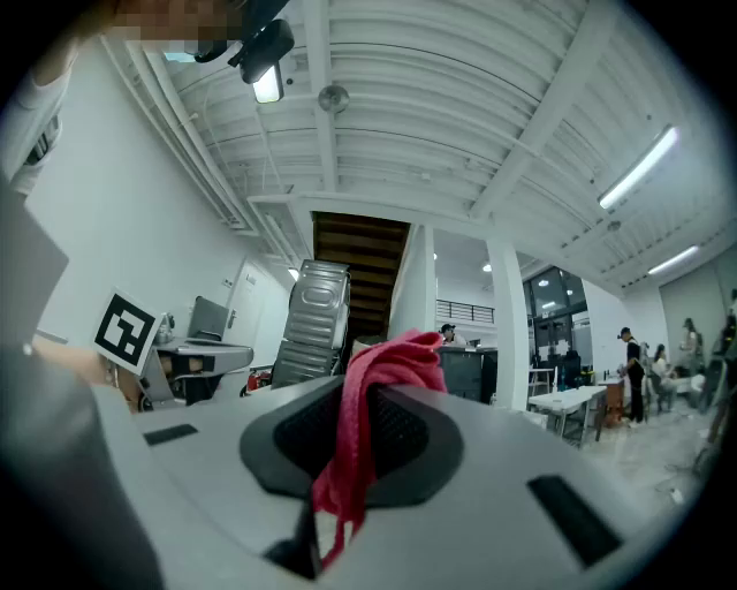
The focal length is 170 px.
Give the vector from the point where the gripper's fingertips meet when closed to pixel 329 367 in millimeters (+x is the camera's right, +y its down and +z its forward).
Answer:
(-248, 587, 1336)

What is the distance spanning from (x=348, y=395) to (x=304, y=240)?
102.62 inches

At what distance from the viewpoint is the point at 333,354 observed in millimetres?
1484

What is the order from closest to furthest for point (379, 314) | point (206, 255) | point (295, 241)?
point (206, 255) < point (295, 241) < point (379, 314)

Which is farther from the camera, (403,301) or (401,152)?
(403,301)

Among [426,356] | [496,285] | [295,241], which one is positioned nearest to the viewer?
[426,356]

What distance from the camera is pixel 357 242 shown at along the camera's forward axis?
2.307 metres

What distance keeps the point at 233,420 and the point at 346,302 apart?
5.799 ft

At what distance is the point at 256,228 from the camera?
2238 millimetres

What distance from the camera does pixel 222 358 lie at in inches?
6.41

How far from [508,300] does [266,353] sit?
4.393m

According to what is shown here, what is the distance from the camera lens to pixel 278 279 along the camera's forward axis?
3824mm

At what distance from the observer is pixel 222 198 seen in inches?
63.41

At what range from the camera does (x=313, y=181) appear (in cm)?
176.5

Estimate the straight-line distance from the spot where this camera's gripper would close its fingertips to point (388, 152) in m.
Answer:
1.915

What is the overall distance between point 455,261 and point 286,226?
287.2 cm

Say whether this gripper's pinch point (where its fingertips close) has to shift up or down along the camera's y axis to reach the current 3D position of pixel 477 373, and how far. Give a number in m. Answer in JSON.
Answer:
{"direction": "down", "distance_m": 0.759}

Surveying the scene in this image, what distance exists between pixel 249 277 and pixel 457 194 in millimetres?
3477

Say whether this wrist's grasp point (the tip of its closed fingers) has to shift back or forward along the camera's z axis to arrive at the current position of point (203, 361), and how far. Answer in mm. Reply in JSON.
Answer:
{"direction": "forward", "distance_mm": 34}

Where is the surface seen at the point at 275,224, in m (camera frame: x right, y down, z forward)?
(-1.148, -0.960, 2.175)

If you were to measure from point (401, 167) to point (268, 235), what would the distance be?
81.24 inches

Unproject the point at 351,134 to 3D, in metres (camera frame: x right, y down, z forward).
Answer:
(-0.065, -1.419, 1.228)

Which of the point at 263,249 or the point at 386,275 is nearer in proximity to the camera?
the point at 386,275

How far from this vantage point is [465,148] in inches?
45.52

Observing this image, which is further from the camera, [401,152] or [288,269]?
[288,269]

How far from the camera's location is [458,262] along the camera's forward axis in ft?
9.435

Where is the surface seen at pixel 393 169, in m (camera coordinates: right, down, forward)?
(0.349, -1.269, 1.549)
